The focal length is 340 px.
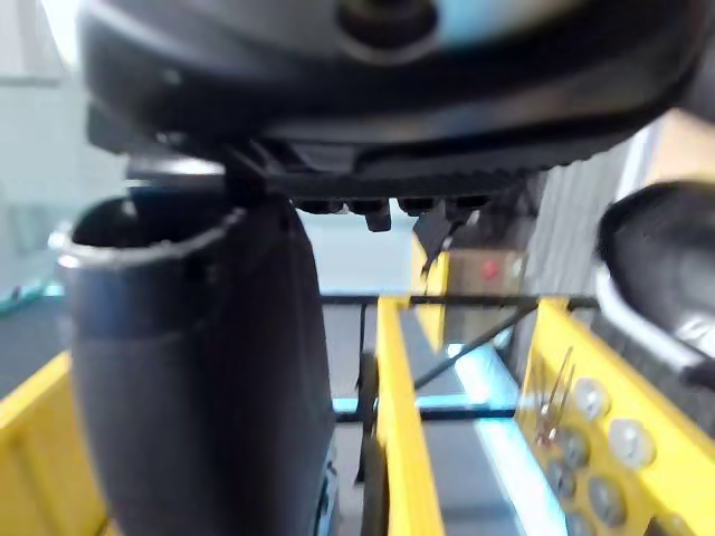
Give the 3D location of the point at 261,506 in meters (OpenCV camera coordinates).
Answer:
(-0.021, 0.045, 0.067)

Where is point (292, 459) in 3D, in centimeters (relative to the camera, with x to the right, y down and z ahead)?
(-1.6, 4.0, 7.4)

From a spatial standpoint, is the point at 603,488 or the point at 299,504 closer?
the point at 299,504

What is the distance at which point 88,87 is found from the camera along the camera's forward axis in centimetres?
4.9

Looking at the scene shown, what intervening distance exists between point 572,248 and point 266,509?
1.450 metres

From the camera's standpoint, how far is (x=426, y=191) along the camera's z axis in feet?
0.242

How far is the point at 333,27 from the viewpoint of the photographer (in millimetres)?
41

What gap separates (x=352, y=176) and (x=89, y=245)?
0.146 ft

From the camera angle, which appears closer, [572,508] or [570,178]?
[572,508]

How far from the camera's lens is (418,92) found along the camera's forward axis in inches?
1.86

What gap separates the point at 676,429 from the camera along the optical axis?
61.9 cm

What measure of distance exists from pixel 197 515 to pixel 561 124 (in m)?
0.087

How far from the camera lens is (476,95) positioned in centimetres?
4.8

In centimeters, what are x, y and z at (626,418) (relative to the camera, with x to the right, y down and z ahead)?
(55.4, 30.1, 72.5)

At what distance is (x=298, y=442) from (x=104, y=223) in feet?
0.187

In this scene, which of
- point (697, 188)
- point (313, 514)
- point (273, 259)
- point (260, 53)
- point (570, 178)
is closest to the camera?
point (260, 53)

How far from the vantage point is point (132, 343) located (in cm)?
4.7

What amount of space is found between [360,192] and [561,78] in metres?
0.041

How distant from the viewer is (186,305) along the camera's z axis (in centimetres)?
4.9

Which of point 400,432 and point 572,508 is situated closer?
point 400,432

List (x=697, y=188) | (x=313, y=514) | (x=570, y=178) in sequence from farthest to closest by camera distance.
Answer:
(x=570, y=178) > (x=697, y=188) > (x=313, y=514)

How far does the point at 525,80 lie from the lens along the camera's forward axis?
47 millimetres

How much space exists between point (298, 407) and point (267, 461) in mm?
12
